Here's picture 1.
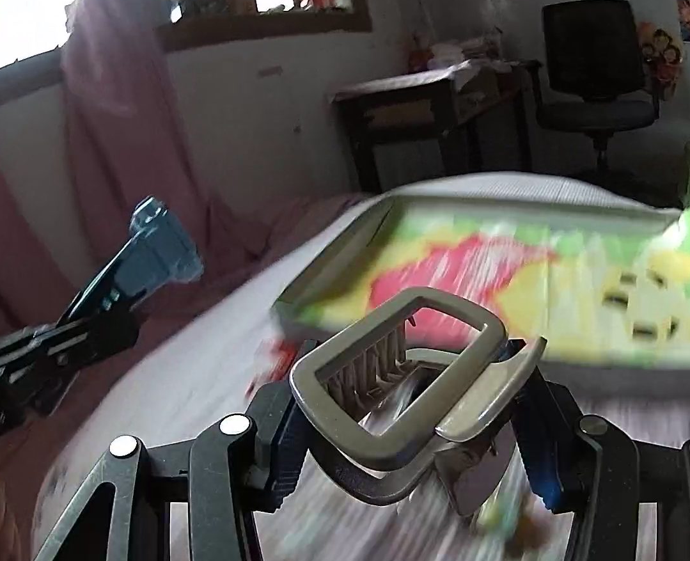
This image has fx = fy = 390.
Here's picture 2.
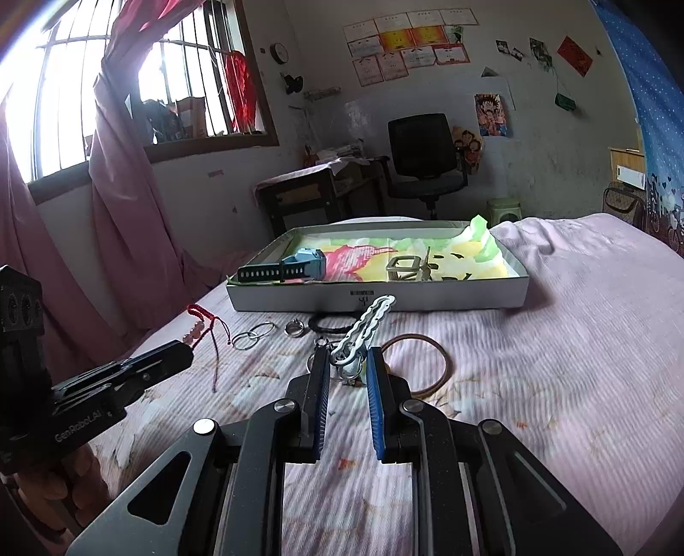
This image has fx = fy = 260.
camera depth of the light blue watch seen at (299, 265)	29.9cm.
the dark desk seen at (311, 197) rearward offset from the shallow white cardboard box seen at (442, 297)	87.0cm.
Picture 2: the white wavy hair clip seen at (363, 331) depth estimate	12.6cm.
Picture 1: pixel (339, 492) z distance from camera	18.1cm.
